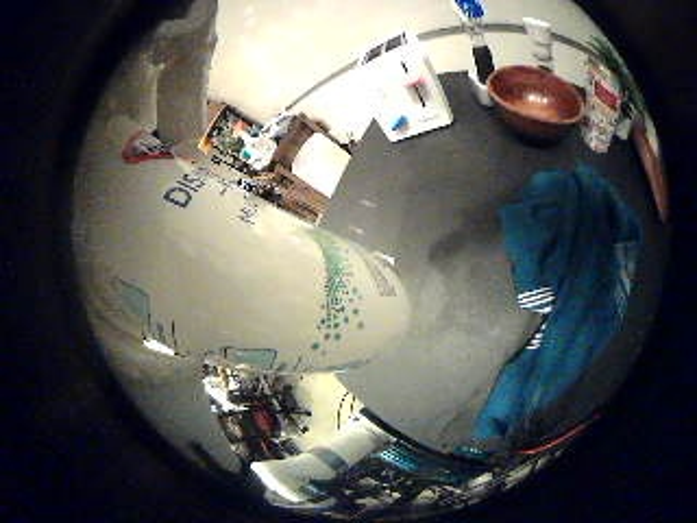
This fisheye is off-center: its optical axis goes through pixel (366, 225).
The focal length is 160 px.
**depth from camera for point x=258, y=164
Tell me briefly.**
The depth is 957mm.

**From where the camera is, is point x=369, y=214 the more distant one compared to point x=447, y=293?**
Yes.

**Is point x=412, y=362 set back farther from the camera than point x=502, y=334?**
Yes.

**How much distance separates the camera from point x=462, y=308? Tell me briefly.**
I'd estimate 203mm.

**Compute the depth of point x=262, y=192 in camera coordinates. Tell me briefly.**
Depth: 2783mm.

**Measure how far point x=258, y=164 and point x=262, y=192 are from each other. Tell me briefly.**
They're about 2264mm apart.

